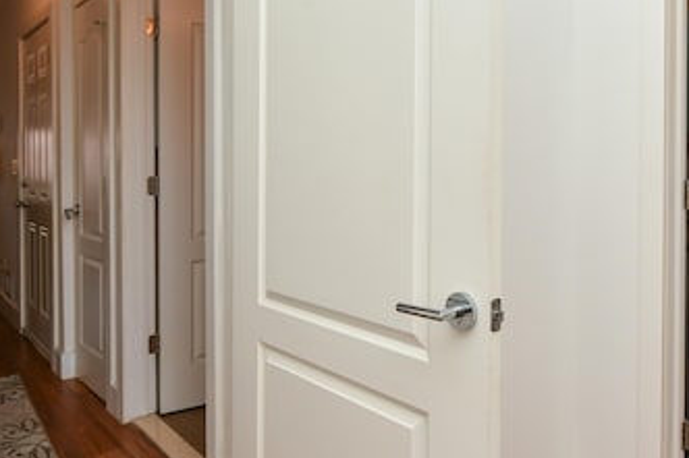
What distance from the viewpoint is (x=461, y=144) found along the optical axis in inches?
43.4

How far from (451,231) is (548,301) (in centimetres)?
92

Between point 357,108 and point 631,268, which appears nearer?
point 357,108

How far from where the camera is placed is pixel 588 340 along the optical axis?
196cm

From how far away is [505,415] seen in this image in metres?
1.81

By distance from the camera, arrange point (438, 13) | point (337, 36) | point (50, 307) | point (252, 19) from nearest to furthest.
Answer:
1. point (438, 13)
2. point (337, 36)
3. point (252, 19)
4. point (50, 307)

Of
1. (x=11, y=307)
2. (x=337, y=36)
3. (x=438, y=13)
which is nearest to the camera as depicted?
(x=438, y=13)

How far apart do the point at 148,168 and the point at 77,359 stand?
132 cm

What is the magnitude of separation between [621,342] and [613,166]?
1.72 ft

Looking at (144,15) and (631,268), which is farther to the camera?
(144,15)

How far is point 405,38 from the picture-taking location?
120 cm

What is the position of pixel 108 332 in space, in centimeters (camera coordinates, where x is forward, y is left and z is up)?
(316, 107, -47)

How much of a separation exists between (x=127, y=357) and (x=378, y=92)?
86.8 inches

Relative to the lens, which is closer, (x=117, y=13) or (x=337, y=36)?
(x=337, y=36)

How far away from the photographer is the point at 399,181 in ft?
4.04

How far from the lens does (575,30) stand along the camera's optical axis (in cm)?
192

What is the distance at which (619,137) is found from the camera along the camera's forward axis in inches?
71.6

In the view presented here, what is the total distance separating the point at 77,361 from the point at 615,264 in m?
2.94

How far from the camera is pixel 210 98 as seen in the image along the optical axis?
2.06 metres

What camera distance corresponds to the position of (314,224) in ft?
4.75

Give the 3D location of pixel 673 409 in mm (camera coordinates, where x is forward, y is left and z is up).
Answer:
(1807, -954, -521)

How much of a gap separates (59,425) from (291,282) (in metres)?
2.04

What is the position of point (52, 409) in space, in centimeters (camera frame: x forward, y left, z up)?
(327, 135, -84)
